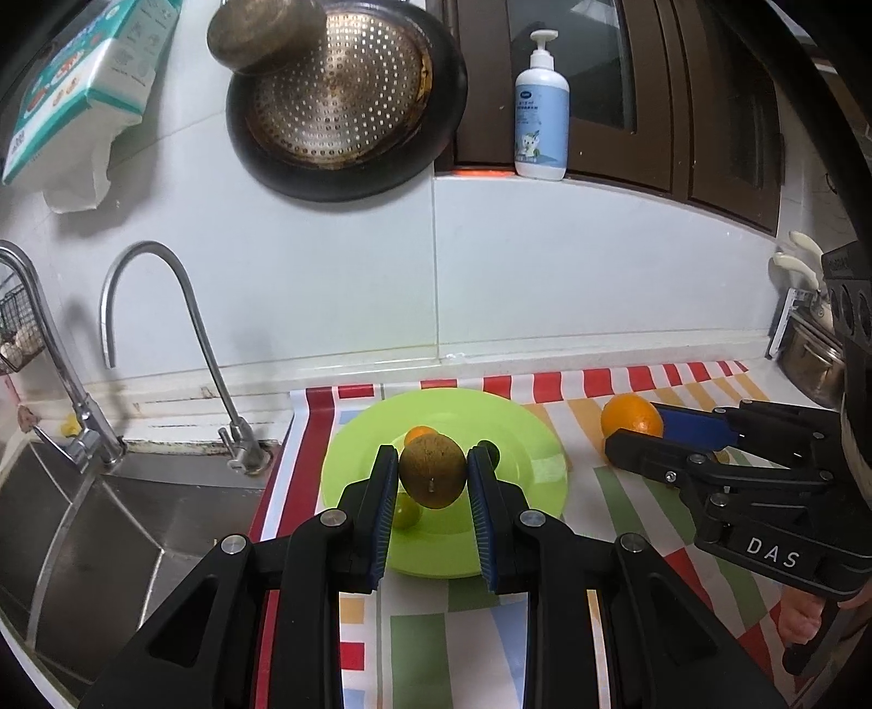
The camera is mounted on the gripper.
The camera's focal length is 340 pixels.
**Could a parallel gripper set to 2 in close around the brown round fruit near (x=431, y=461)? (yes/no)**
Yes.

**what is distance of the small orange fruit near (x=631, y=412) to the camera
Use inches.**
5.4 in.

